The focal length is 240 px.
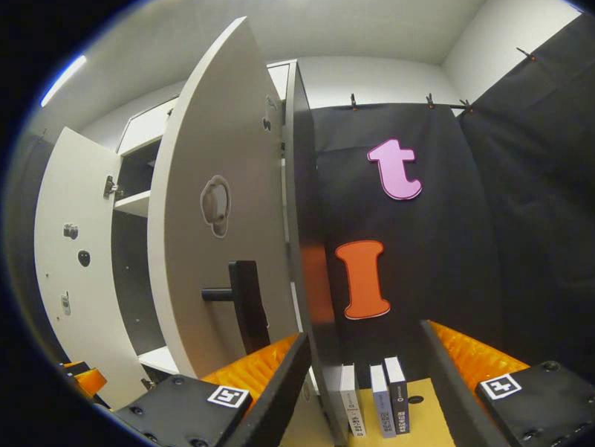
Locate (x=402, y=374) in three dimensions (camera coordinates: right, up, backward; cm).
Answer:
(21.8, -40.0, -40.7)

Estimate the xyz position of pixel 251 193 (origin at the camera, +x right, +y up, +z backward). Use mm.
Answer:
(-50, 36, -251)

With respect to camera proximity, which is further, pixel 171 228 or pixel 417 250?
pixel 417 250

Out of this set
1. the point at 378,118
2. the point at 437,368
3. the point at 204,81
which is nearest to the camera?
the point at 437,368

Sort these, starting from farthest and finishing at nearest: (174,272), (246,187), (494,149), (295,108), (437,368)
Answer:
(494,149) > (295,108) > (246,187) > (174,272) > (437,368)

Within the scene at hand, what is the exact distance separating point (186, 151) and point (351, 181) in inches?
29.58

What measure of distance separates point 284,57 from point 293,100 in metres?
2.046

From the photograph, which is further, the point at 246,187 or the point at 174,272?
the point at 246,187

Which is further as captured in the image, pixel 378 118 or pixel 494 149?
pixel 378 118

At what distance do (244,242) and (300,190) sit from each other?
203mm

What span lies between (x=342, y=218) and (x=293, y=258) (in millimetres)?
499

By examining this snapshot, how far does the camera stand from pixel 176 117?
131mm

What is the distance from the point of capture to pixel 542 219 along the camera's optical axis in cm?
47.2

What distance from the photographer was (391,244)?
756mm

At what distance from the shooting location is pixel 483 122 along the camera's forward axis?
718mm

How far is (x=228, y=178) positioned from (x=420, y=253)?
731 millimetres

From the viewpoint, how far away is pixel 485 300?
2.056ft

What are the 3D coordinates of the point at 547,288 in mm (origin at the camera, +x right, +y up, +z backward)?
(800, -248, -427)

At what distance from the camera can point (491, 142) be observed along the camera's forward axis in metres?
0.684

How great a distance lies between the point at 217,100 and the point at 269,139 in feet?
0.524

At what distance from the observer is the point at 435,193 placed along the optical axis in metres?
0.762

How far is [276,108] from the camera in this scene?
38.1 cm

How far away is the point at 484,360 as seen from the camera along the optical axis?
0.066 metres
